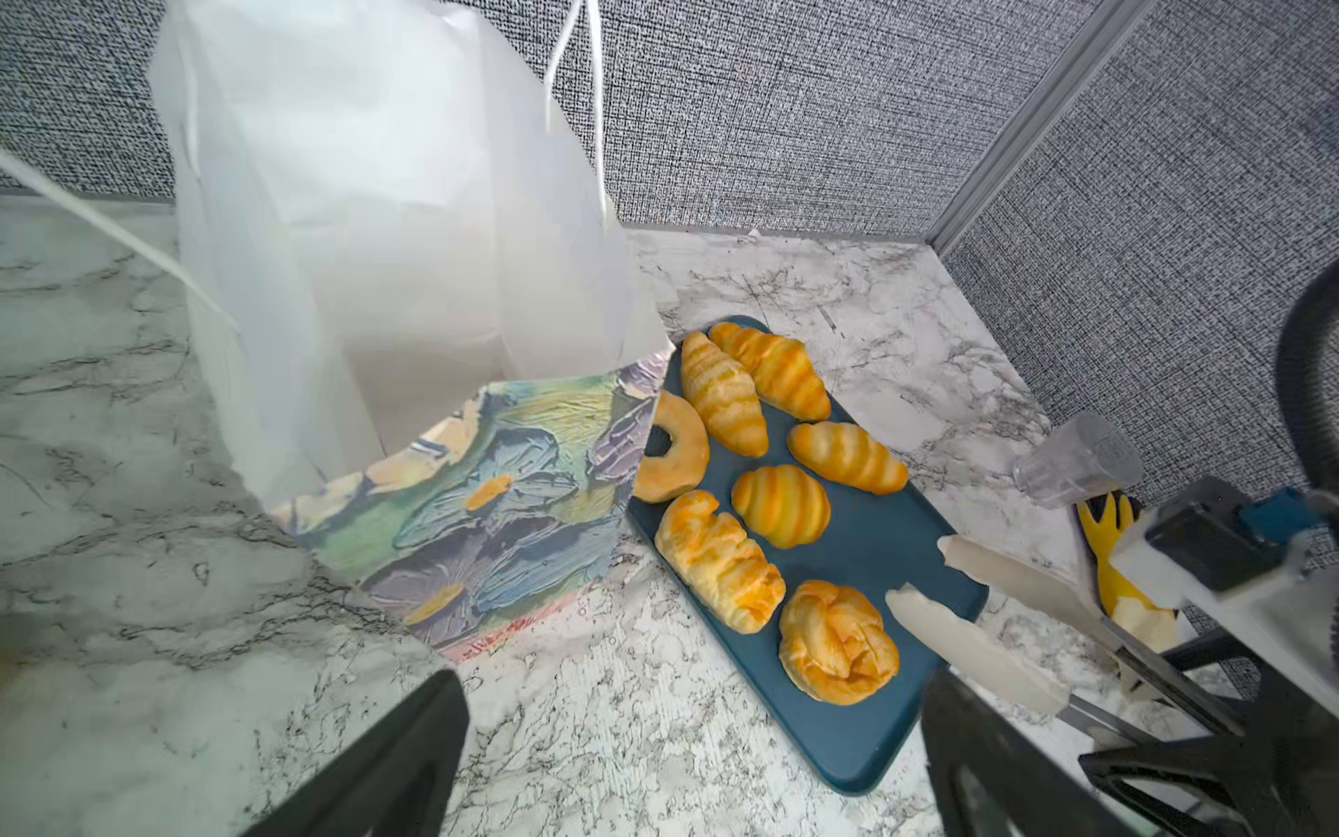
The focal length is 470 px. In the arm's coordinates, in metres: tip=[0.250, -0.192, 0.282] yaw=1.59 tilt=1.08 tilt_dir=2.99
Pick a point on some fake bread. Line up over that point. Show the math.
Fake bread: at (782, 504)
Spot straight below the gripper: (567, 743)
Offset right in the image: about 0.155 m
Offset up in the image: about 0.160 m
Image right, in the arm's axes = (cos(yaw), sin(yaw)) = (cos(1.59), sin(1.59)) = (-0.019, 1.000)
Image up, in the arm's axes = (-sin(yaw), cos(yaw)) = (-1.000, -0.019)
Move = offset right * image right + offset up * image up = 0.155 * (-0.019, 1.000) + 0.160 * (-1.000, -0.019) = (-0.163, 0.152) m
New position = tip + move = (0.250, -0.192) + (-0.163, 0.152) = (0.087, -0.040) m
Length of the move = sqrt((-0.163)^2 + 0.152^2) = 0.223 m
Already lined up (within 0.02 m)? 0.223 >= 0.02, so no
